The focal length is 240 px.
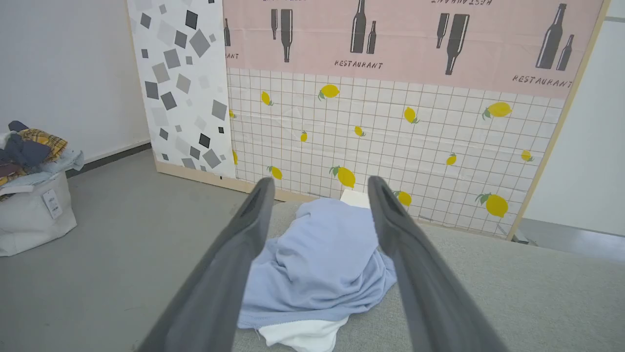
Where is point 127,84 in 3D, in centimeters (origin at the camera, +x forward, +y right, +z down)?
(149.2, -118.0, -51.7)

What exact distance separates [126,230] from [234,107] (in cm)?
71.2

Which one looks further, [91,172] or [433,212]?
[91,172]

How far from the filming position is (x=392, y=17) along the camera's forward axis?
778 mm

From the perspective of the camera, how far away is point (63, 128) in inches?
48.34

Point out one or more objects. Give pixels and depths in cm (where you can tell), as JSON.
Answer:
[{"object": "white fabric bag", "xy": [30, 215]}, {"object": "grey floor", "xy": [122, 253], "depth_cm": 88.3}]

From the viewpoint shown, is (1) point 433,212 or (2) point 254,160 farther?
(2) point 254,160

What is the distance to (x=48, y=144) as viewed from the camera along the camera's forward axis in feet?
2.77

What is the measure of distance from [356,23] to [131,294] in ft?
3.83

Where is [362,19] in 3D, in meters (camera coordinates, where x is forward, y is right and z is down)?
(0.804, 0.171, -0.497)

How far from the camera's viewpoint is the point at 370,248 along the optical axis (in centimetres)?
34.3

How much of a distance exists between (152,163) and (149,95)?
0.58 m

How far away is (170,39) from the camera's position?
104.6 cm

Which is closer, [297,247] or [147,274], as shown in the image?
[297,247]

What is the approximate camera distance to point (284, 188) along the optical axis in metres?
1.18

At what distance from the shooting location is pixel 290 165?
1.12 m

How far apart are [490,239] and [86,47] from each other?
193.2cm

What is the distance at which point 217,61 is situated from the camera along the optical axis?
1021 mm
